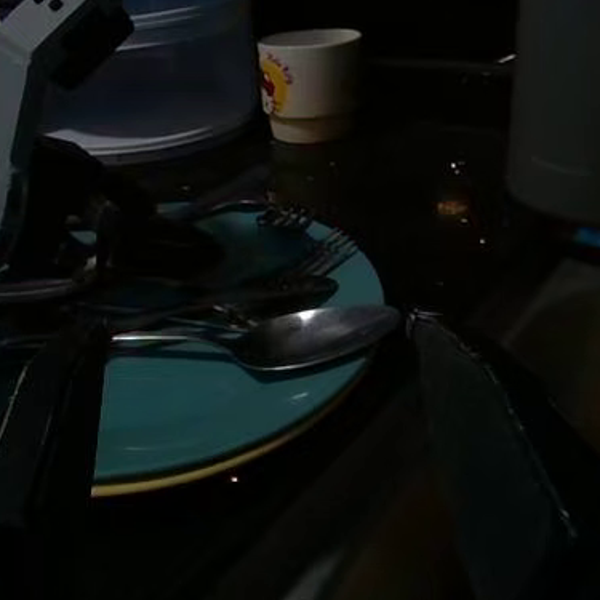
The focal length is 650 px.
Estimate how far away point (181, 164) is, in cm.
53.6
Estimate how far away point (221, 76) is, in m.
0.558
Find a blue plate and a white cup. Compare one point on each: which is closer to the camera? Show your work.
Blue plate: at (186, 413), depth ≈ 23.8 cm
White cup: at (311, 68), depth ≈ 51.1 cm
Depths: 23.8 < 51.1
Closer: blue plate
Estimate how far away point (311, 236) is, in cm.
34.4
